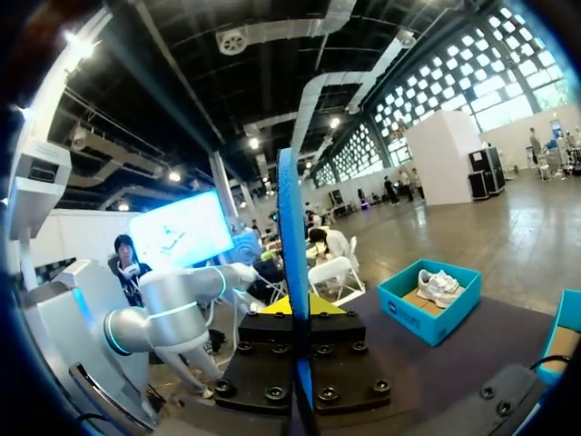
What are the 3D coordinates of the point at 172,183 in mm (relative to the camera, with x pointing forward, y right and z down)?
(5557, -4644, -1437)

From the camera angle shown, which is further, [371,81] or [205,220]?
[371,81]

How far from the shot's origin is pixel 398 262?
283.8 centimetres

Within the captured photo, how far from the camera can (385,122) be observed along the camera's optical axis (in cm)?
630.5

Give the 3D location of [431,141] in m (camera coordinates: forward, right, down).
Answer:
(4.234, 3.701, -2.370)

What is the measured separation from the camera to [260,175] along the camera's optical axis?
7.31 m

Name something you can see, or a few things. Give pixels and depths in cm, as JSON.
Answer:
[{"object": "insole", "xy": [290, 263], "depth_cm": 8.1}]

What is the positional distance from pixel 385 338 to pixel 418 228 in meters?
4.01

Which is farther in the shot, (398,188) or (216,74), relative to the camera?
(398,188)

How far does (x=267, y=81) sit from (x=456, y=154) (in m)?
5.45

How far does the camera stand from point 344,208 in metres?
7.44

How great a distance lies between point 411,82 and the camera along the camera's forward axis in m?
4.36

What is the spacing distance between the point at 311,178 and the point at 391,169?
11.020ft

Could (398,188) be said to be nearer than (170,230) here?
No

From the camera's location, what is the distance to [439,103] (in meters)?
3.82

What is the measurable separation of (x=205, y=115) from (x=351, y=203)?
622.5cm

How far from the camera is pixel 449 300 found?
543 millimetres

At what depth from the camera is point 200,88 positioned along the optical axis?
3393 millimetres
